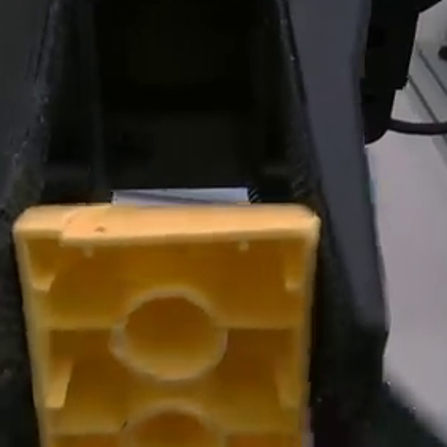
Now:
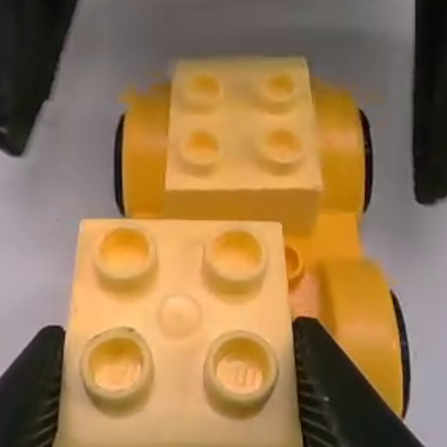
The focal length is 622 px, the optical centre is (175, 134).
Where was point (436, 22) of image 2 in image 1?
moved
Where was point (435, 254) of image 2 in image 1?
out of view
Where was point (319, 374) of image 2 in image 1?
on the gripper
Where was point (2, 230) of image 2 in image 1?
out of view
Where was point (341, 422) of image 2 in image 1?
on the gripper
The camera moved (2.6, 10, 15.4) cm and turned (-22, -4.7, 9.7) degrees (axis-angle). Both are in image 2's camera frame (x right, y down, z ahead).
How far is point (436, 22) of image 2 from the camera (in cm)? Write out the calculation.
In image 1: it moved, so can't triangulate
Depth ≈ 14.2 cm
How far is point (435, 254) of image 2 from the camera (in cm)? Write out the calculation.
In image 1: out of view, so can't triangulate
Depth ≈ 15.6 cm
